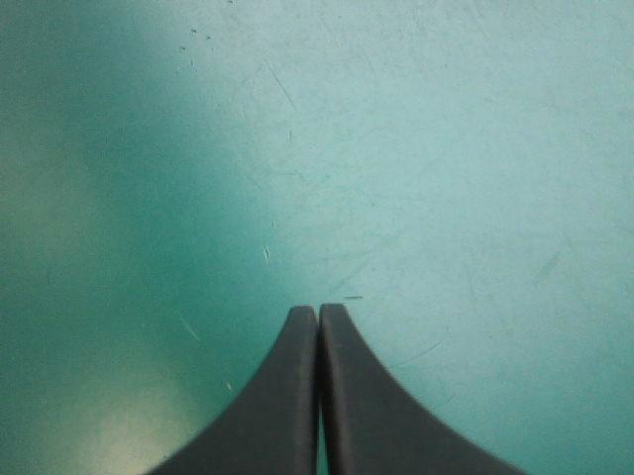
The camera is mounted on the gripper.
direct distance the spot at pixel x=517, y=79–the spot at pixel x=39, y=344 (inches): 11.4
the spot at pixel x=517, y=79 z-depth (inches): 10.9
the spot at pixel x=75, y=51-the spot at pixel x=39, y=344 closer to camera: spot at pixel x=39, y=344
which nearer the spot at pixel x=507, y=428 vs the spot at pixel x=147, y=229: spot at pixel x=507, y=428
the spot at pixel x=198, y=276 depth (inches): 10.0
3D dist the spot at pixel x=147, y=229 to the spot at pixel x=198, y=276 (inches): 1.5
